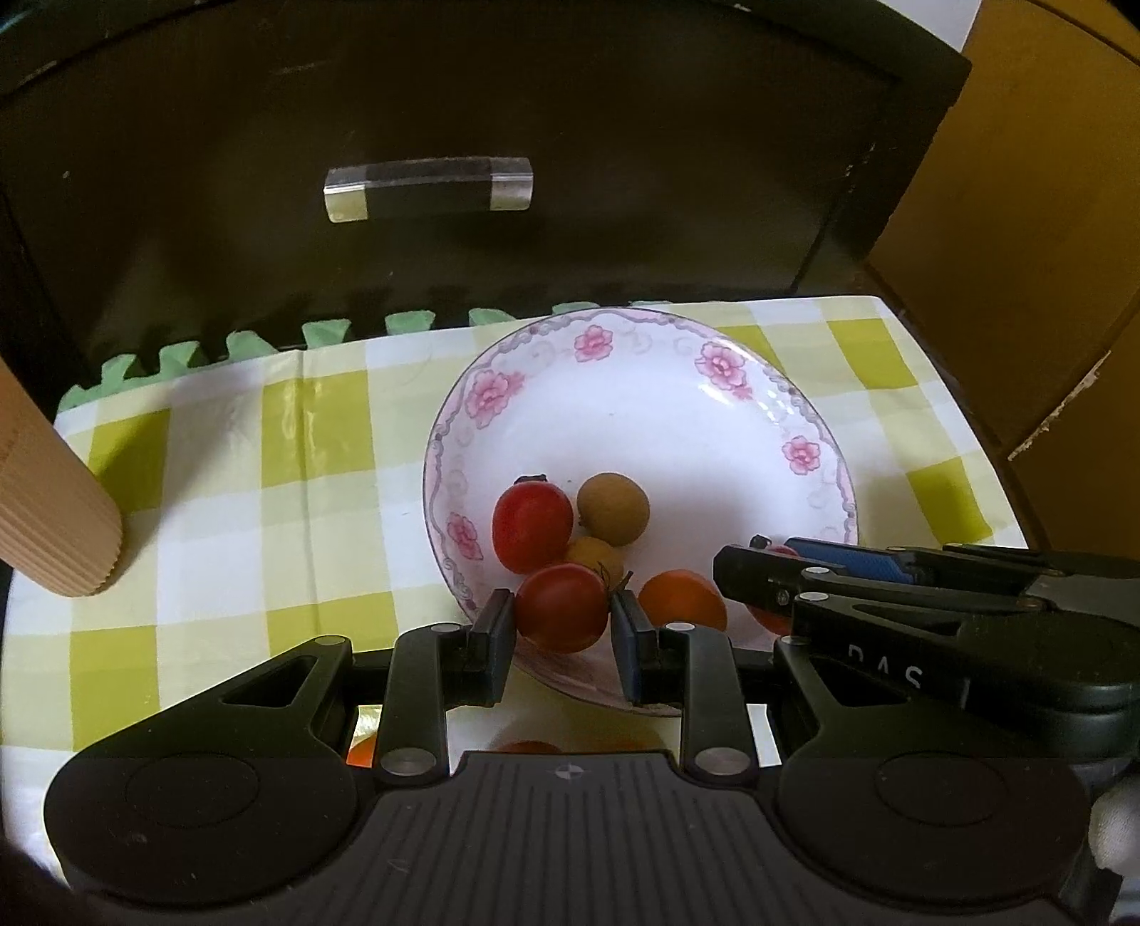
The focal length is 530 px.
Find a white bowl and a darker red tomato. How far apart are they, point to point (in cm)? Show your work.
White bowl: pixel (650, 397), depth ≈ 25.4 cm
Darker red tomato: pixel (532, 522), depth ≈ 19.0 cm
Offset in the image plane ≈ 7.6 cm
Depth offset = 25.4 - 19.0 = 6.4 cm
Straight-line distance = √(offset in the image plane² + depth offset²) = √(7.6² + 6.4²) = 9.9 cm
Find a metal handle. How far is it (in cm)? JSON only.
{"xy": [429, 184], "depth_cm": 19.2}
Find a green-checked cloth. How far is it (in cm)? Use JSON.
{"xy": [263, 484], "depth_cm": 21.1}
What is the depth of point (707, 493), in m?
0.236
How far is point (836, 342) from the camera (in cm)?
30.3
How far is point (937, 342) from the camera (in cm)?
65.9
